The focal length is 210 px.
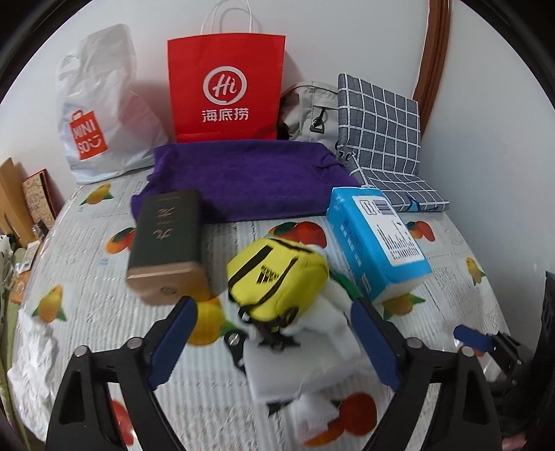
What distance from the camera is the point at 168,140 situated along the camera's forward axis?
0.408 metres

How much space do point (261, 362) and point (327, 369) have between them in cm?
5.0

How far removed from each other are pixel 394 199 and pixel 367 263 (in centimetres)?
19.8

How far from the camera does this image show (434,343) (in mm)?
197

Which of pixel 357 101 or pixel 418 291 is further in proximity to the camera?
pixel 357 101

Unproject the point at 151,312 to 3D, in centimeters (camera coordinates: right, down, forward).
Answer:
(-13.7, 8.0, 20.1)

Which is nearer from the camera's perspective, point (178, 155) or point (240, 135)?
point (178, 155)

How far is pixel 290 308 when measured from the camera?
142 mm

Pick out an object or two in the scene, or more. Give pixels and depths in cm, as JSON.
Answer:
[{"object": "yellow pouch", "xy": [278, 278], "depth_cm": 15.9}]

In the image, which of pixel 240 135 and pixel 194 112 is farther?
pixel 240 135

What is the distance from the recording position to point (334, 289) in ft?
0.568

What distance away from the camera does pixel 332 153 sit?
41.8 cm

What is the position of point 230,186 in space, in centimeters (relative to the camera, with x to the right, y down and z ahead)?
(-7.4, -9.3, 34.9)

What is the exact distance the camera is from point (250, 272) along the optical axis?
0.191 metres

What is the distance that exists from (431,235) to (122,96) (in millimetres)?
626

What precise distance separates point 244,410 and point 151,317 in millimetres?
137

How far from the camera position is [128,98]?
0.251 m

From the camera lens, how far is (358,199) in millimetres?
270
